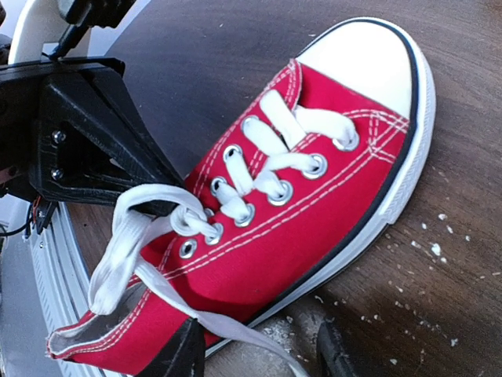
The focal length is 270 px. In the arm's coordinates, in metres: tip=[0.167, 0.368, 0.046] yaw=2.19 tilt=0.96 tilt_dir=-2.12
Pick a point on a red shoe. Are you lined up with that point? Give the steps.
Red shoe: pixel (318, 166)
Where the gripper would land if lowered straight down: (259, 329)
Error right in the image ≈ 0.031 m
Error up in the image ≈ 0.057 m
Image right, in the arm's axes = (cos(yaw), sin(yaw)) = (cos(2.19), sin(2.19)) = (-0.580, 0.814)
Image up, in the arm's axes = (-sin(yaw), cos(yaw)) = (-0.814, -0.580)
Move = error right * image right + error up * image up = 0.031 * (-0.580, 0.814) + 0.057 * (-0.814, -0.580) = (-0.064, -0.008) m
Goal = tip + move = (0.167, 0.368) + (-0.064, -0.008) = (0.103, 0.360) m
Distance to move = sqrt((-0.064)^2 + (-0.008)^2) = 0.064 m
Lined up (within 0.02 m)? 0.064 >= 0.02, so no
